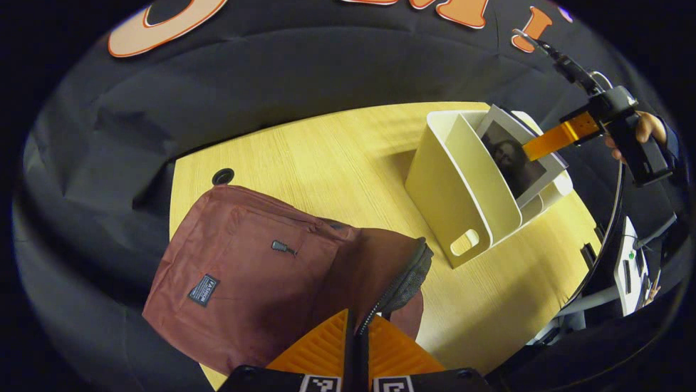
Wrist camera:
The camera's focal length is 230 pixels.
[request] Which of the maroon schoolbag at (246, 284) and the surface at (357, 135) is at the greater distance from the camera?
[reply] surface at (357, 135)
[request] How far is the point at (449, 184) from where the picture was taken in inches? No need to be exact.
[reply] 13
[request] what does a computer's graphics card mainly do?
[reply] it handles drawing images and video so they can be shown on a screen.
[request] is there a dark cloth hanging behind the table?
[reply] yes, a black cloth covers the area behind the table.
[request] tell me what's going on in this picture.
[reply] a reddish-brown bag lies on a light wooden table next to a pale file holder, while a person's hand holds a gripper device with an orange tip at a flat item in the holder.
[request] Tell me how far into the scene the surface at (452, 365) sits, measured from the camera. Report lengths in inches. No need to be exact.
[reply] 10
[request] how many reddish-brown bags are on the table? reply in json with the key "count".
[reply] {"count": 1}
